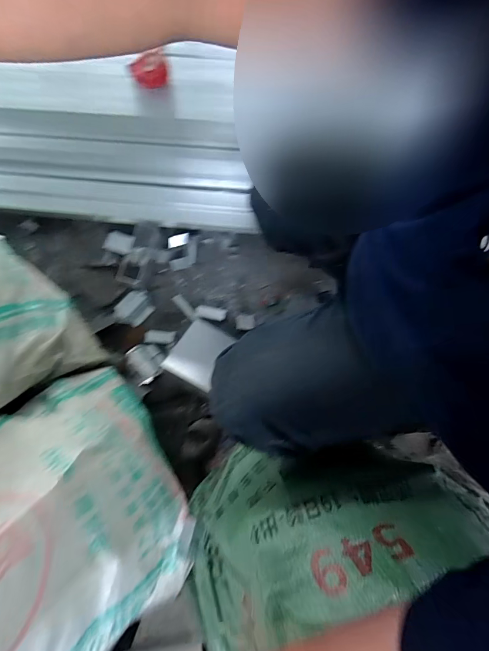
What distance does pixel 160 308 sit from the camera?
34.72 inches

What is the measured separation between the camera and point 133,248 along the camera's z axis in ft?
2.90

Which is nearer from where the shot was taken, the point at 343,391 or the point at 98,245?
the point at 343,391

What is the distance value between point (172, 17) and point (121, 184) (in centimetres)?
72.2

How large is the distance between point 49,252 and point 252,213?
1.825 ft

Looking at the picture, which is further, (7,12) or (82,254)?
(82,254)

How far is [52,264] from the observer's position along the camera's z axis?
883mm

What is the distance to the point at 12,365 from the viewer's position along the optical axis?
0.57m

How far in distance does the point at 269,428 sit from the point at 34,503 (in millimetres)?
308

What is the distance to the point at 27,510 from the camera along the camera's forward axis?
1.368ft

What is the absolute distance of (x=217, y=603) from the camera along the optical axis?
0.49 metres

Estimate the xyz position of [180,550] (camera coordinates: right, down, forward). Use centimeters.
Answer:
(-11.5, 40.0, 60.8)

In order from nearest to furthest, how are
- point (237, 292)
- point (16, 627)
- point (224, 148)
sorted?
point (16, 627) → point (224, 148) → point (237, 292)

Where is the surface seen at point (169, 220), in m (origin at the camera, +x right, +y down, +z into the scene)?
(-0.182, -0.259, 0.819)

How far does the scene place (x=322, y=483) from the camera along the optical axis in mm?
479

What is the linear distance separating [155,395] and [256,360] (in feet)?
1.57

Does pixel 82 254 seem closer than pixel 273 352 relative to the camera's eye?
No

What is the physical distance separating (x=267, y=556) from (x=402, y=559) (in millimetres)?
150

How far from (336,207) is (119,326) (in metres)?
0.58

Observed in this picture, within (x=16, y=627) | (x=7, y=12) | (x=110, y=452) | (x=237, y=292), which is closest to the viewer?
(x=7, y=12)

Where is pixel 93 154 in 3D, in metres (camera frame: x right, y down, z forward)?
(-0.350, -0.399, 0.777)

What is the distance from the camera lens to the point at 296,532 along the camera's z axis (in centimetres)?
41.5

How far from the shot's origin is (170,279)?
0.90 meters
